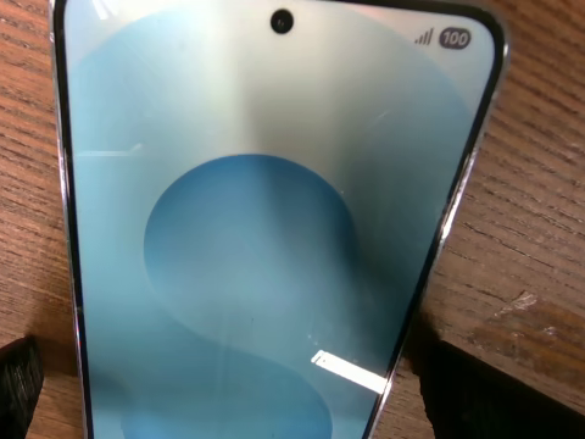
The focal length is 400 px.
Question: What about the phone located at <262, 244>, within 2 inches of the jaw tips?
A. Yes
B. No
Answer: A. Yes

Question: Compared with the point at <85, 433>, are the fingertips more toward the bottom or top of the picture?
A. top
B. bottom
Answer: A. top

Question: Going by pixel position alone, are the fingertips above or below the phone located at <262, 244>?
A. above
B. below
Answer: B. below

